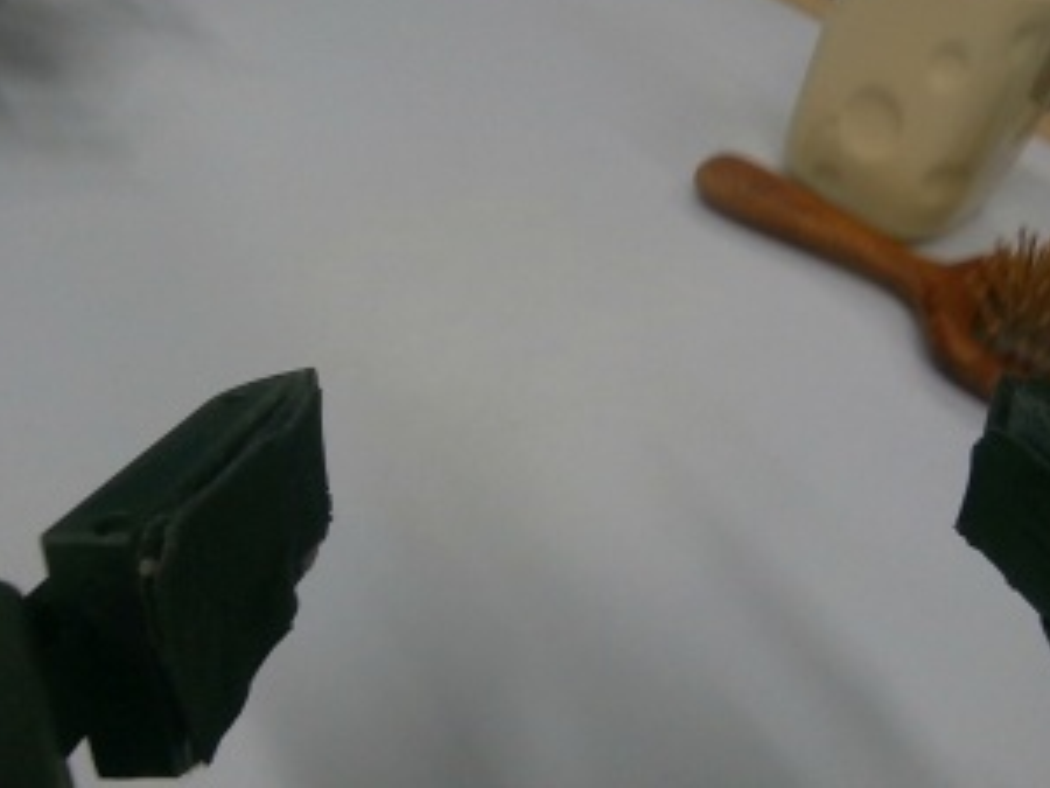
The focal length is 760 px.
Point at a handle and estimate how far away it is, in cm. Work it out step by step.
Location: (764, 201)
Opposite edges: (698, 169), (932, 279)
Apparent size = sqrt((932 - 698)^2 + (279 - 169)^2) = 259 px
Real size: about 10.3 cm
Distance from the camera = focal length * real size / apparent size = 760 * 10.3 / 259 = 30.2 cm
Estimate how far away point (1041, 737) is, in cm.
19.2
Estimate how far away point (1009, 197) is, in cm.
36.8
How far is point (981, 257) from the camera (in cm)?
30.7
